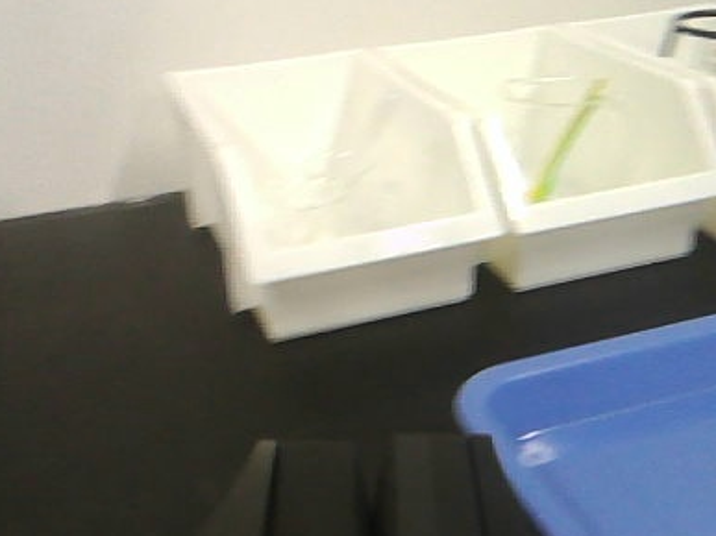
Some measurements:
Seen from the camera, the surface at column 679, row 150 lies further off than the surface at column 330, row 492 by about 49.0 cm.
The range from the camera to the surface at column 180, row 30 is 70.6 cm.
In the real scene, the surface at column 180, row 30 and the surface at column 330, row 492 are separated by 65.3 cm, point to point.
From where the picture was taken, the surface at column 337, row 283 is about 52.9 cm away.
